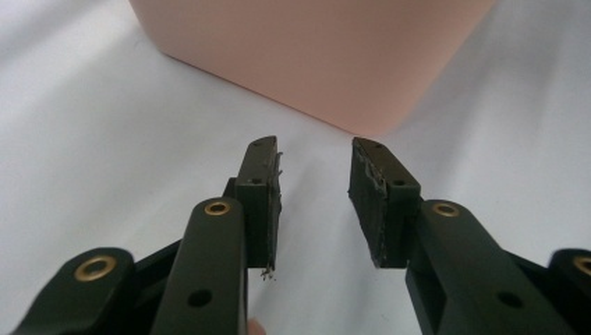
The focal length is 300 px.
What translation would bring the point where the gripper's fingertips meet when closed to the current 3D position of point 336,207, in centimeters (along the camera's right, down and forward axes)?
(0.9, 1.6, 2.8)

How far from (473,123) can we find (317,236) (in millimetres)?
110

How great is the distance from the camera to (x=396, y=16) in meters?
0.09

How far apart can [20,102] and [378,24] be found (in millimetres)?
170

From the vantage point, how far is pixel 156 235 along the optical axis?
0.13 meters

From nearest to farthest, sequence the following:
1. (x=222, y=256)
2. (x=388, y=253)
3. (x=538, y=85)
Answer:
(x=222, y=256) → (x=388, y=253) → (x=538, y=85)

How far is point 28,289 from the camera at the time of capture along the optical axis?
114 millimetres

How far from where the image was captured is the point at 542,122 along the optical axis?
172 mm

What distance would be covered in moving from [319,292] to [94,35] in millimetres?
182

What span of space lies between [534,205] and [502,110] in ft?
0.19

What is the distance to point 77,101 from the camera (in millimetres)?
151

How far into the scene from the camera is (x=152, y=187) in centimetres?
13.6

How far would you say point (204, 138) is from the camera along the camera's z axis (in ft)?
0.49

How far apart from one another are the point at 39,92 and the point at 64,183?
55 millimetres

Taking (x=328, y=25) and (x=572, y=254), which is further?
(x=328, y=25)

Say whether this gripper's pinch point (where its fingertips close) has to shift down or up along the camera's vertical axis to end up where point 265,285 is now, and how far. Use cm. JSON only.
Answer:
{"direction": "down", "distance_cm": 4.6}

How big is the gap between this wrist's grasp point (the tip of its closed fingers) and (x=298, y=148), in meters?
0.04

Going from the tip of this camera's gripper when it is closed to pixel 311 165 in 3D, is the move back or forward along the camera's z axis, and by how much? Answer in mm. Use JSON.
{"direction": "forward", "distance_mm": 36}

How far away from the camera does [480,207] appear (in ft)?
0.48

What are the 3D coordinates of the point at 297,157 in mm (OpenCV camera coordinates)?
(1, -5, 149)

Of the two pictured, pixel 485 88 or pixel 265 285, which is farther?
pixel 485 88

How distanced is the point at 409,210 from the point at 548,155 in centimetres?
13.8

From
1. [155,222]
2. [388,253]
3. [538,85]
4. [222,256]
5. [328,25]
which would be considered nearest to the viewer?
[222,256]

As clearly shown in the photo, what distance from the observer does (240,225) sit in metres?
0.07

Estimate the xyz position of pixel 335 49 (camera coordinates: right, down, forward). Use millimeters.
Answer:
(15, -44, 112)

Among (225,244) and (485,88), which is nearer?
(225,244)

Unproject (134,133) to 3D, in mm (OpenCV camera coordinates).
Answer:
(-78, -17, 146)
